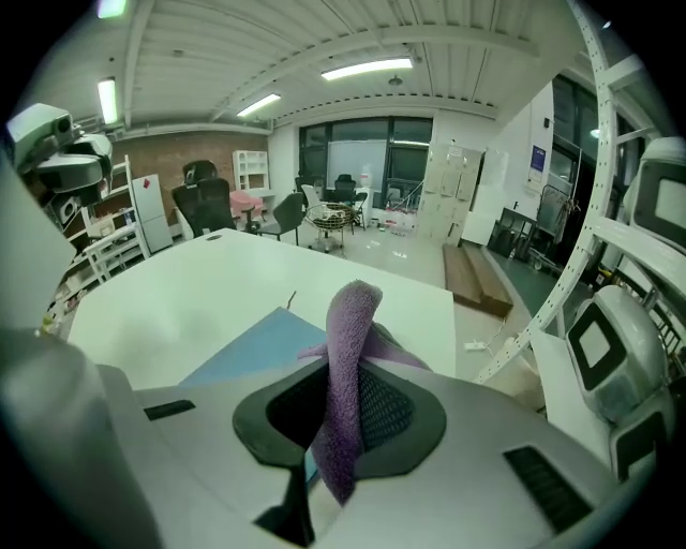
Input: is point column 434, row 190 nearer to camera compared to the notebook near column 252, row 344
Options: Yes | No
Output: No
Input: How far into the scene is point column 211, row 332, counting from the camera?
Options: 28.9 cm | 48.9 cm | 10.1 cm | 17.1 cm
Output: 17.1 cm
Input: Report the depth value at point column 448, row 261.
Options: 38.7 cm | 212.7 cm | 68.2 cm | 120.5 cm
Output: 212.7 cm
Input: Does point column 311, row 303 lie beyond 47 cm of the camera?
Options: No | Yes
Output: No
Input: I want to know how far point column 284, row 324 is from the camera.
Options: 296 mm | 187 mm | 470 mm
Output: 187 mm
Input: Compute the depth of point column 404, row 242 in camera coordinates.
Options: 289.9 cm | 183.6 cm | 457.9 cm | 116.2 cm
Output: 289.9 cm
